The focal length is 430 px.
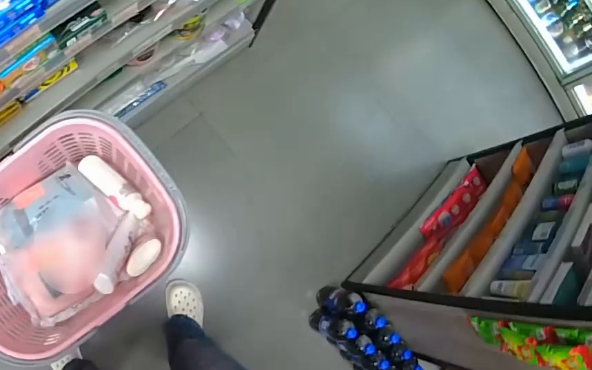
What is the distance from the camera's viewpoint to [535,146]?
131.3cm

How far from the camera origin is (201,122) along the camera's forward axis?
139.6 centimetres

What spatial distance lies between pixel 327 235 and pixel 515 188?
0.728 metres

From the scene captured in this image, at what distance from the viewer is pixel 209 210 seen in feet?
4.982

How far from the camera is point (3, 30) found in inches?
16.47

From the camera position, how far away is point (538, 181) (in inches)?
42.12

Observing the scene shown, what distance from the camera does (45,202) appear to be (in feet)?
2.160

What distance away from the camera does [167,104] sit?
1.291 m

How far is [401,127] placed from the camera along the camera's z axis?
5.561 feet

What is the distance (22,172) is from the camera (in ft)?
2.030

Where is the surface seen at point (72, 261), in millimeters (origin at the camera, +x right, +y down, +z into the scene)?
(-373, 138, 644)

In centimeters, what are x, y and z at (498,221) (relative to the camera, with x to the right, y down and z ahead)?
(63.4, 11.8, 119.8)

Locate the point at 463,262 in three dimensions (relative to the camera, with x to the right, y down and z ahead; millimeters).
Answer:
(497, 224, 1157)
